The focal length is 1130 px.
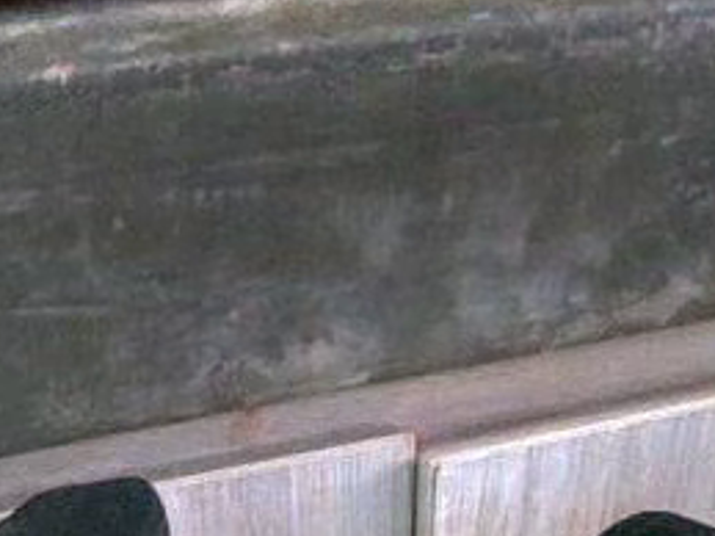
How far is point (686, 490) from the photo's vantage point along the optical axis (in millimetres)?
280

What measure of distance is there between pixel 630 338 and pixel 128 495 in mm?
182

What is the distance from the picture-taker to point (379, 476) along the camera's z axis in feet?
0.834

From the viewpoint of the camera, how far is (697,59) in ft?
0.740

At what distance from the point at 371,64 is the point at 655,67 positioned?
0.186 feet

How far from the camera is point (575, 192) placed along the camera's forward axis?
231 millimetres

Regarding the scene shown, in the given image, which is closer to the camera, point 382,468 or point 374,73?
point 374,73

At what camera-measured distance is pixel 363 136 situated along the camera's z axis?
212 millimetres

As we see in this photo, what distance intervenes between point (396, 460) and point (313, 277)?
54 millimetres

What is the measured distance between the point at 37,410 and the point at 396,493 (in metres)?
0.086

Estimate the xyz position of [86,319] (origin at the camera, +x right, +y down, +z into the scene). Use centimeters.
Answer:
(-5.1, 1.0, 21.2)

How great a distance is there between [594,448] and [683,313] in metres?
0.037

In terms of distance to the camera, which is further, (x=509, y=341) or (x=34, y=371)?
(x=509, y=341)

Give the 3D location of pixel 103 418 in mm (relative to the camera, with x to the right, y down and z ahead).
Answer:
(-51, 31, 225)

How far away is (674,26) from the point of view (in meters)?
0.221

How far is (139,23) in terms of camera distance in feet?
0.679

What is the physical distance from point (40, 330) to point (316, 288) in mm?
54

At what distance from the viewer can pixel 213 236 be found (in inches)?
8.35

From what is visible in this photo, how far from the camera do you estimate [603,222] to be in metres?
0.237

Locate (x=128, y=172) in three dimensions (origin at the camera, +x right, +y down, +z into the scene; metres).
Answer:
(-0.040, -0.016, 0.201)

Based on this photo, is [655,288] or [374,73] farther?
[655,288]
